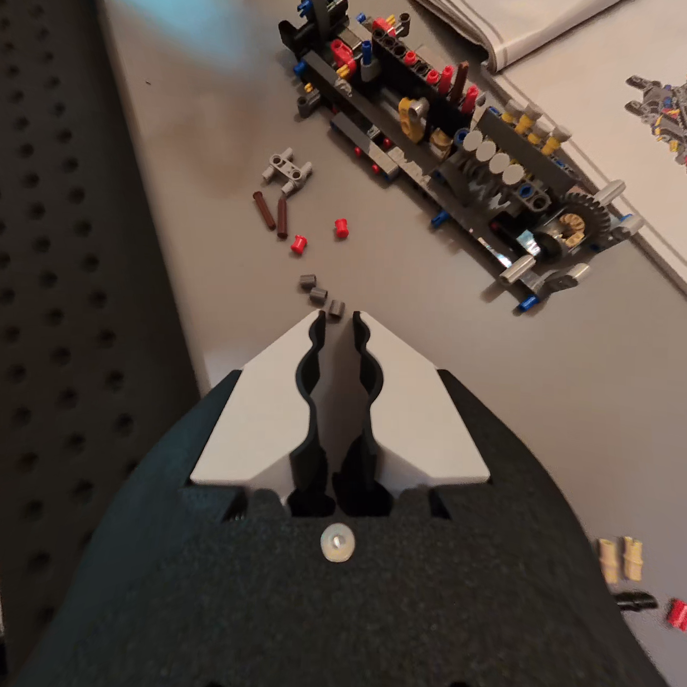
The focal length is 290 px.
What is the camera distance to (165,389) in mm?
139

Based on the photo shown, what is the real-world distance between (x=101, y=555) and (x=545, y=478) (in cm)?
8.9

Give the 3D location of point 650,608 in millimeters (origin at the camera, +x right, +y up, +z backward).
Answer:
(123, -106, -116)

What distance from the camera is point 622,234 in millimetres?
131

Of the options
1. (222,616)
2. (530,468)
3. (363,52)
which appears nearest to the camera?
(222,616)

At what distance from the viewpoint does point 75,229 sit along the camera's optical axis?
154 millimetres

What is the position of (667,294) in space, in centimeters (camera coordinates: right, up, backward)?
(16.3, 2.5, -14.5)

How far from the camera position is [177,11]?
209 mm

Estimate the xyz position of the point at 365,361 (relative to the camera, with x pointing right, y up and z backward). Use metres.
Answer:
(0.008, -0.006, -0.103)

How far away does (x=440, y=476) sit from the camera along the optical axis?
64mm

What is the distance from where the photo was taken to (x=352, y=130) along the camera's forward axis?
170mm

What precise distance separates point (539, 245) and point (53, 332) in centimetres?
24.3

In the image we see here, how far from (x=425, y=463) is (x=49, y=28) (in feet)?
1.089

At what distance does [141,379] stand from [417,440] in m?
0.131

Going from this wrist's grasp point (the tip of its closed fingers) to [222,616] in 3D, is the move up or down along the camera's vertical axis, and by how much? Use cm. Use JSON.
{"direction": "down", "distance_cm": 5.5}

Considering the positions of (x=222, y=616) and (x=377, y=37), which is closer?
(x=222, y=616)

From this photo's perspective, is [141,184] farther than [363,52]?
Yes

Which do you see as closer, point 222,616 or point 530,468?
point 222,616

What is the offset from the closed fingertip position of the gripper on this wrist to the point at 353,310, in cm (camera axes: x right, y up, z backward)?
(0.6, 0.3, -0.4)

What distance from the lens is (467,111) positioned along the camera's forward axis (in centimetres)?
13.6

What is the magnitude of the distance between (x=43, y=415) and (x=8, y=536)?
0.051 meters

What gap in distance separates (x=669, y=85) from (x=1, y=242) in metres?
0.380

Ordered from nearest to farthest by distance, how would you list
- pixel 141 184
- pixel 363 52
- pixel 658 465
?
1. pixel 658 465
2. pixel 363 52
3. pixel 141 184

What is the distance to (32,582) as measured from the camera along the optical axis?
121 mm

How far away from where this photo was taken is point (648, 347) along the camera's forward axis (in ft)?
0.462

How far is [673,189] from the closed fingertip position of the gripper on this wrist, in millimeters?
187

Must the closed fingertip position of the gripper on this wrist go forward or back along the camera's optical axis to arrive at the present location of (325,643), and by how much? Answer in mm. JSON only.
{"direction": "back", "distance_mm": 113}
